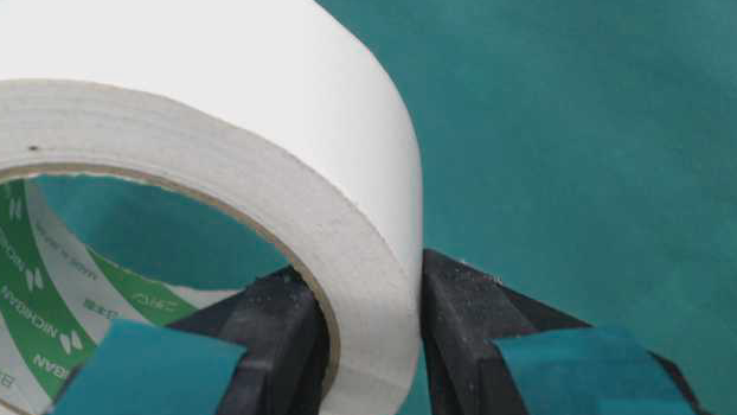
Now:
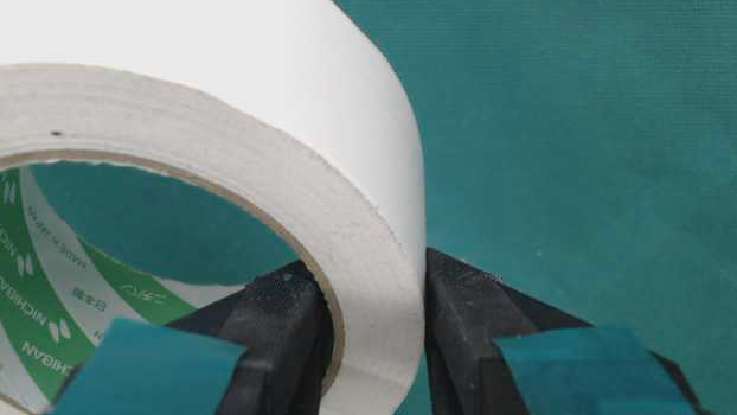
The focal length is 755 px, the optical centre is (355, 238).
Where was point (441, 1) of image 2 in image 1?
[468, 110]
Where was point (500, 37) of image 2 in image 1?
[520, 139]
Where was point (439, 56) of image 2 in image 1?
[467, 156]
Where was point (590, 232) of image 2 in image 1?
[605, 309]
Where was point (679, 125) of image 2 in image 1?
[681, 214]
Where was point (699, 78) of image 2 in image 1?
[697, 174]
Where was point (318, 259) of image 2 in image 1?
moved
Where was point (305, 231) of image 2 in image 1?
moved
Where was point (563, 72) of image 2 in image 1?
[576, 169]
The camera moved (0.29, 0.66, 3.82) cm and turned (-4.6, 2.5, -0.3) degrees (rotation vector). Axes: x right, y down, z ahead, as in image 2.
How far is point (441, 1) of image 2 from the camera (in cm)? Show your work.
Same point in image 1: (468, 110)
Lens distortion: small
With the camera's turn undone = (468, 110) rotated by (4.6, -2.5, 0.3) degrees = (437, 48)
Disparity in y = 48 - 1 = 47 px
Pixels from centre = 48 - 238 = -190 px
Depth = (focal length * move down - pixels from centre * move ahead) / disparity = (755 * 0.66 - (-190) * 3.82) / 47 = (498.3 - (-725.8)) / 47 = 1224.1 / 47 = 26.0 cm
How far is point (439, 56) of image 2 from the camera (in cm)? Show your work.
Same point in image 1: (467, 156)
Lens distortion: small
With the camera's turn undone = (467, 156) rotated by (4.6, -2.5, 0.3) degrees = (435, 95)
Disparity in y = 95 - 56 = 39 px
Pixels from centre = 95 - 238 = -143 px
Depth = (focal length * move down - pixels from centre * move ahead) / disparity = (755 * 0.66 - (-143) * 3.82) / 39 = (498.3 - (-546.26)) / 39 = 1044.56 / 39 = 26.8 cm
